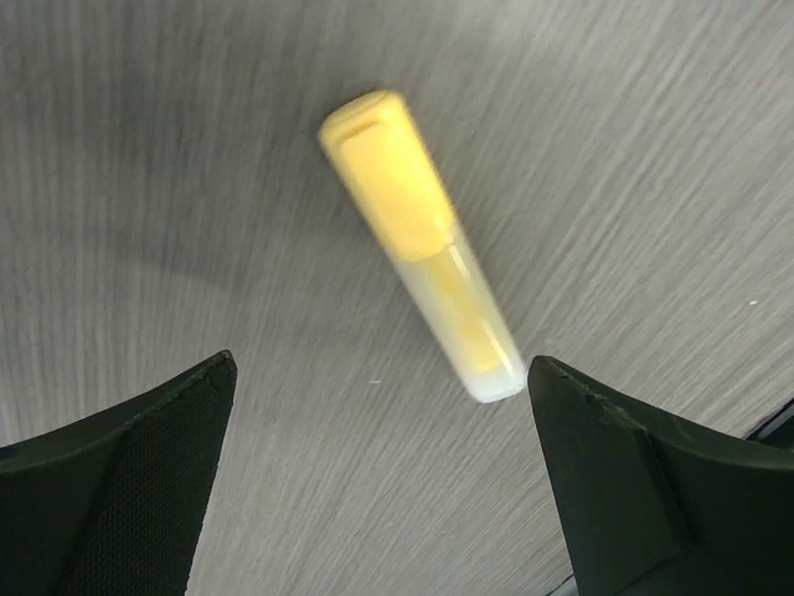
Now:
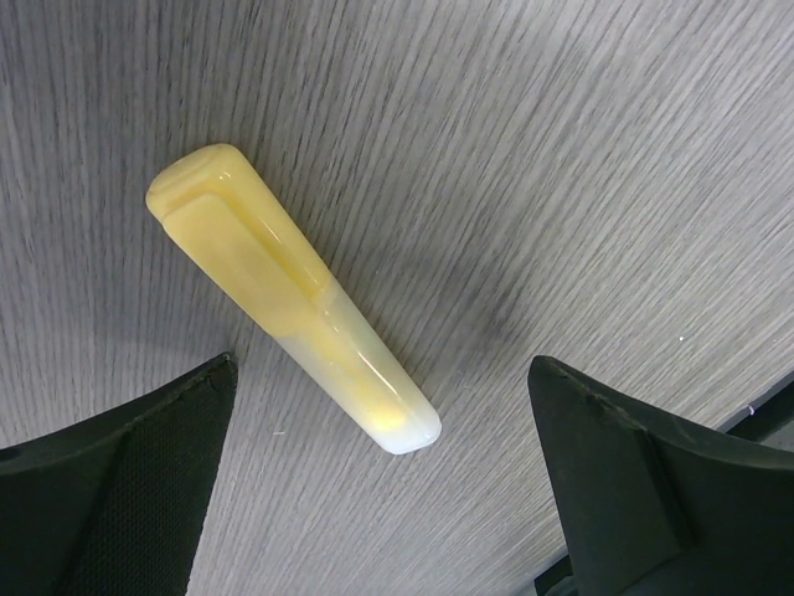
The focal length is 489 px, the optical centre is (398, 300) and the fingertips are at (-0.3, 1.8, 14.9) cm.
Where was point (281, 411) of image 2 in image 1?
[380, 358]
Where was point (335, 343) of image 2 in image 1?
[452, 277]
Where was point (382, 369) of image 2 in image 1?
[486, 310]
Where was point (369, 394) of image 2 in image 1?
[471, 333]
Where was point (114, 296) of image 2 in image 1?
[263, 230]
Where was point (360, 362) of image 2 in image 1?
[470, 299]
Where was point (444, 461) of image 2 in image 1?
[520, 423]
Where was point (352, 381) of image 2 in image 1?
[460, 318]
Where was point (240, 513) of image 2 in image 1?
[321, 470]
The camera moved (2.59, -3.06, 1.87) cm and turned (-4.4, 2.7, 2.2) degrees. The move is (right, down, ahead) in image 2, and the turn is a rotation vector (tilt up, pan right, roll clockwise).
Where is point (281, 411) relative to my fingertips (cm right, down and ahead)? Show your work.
In image 1: (380, 358)
Lens distortion: small
Corrected for the turn = (380, 358) rotated by (4.4, -2.7, -2.2) degrees = (359, 321)
Disparity in y = 321 − 411 = -90 px
Pixels from centre = 321 − 300 = 21 px
Depth = (focal length × move down − pixels from centre × move ahead) ÷ disparity = (489 × (-3.06) − 21 × 1.87) ÷ (-90) = (-1496.34 − 39.27) ÷ (-90) = -1535.61 ÷ (-90) = 17.1 cm
Right of the camera = (x − centre x) × depth ÷ focal length = (281 − 398) × 17.1 ÷ 489 = -4.1 cm
Down from the camera = (y − centre y) × depth ÷ focal length = (411 − 300) × 17.1 ÷ 489 = 3.9 cm
Offset = (right, down, depth) − fingertips = (-4.1, 3.9, 17.1) − (-0.3, 1.8, 14.9) = (-3.8, 2.1, 2.2) cm
Would closing now pinch that exact spot? no
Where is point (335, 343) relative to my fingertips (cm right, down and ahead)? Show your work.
In image 1: (452, 277)
Lens distortion: small
Corrected for the turn = (452, 277) rotated by (4.4, -2.7, -2.2) degrees = (427, 238)
Disparity in y = 238 − 343 = -105 px
Pixels from centre = 238 − 300 = -62 px
Depth = (focal length × move down − pixels from centre × move ahead) ÷ disparity = (489 × (-3.06) − (-62) × 1.87) ÷ (-105) = (-1496.34 − (-115.94)) ÷ (-105) = -1380.4 ÷ (-105) = 13.1 cm
Right of the camera = (x − centre x) × depth ÷ focal length = (335 − 398) × 13.1 ÷ 489 = -1.7 cm
Down from the camera = (y − centre y) × depth ÷ focal length = (343 − 300) × 13.1 ÷ 489 = 1.2 cm
Offset = (right, down, depth) − fingertips = (-1.7, 1.2, 13.1) − (-0.3, 1.8, 14.9) = (-1.4, -0.6, -1.8) cm
Would closing now pinch that exact spot? no
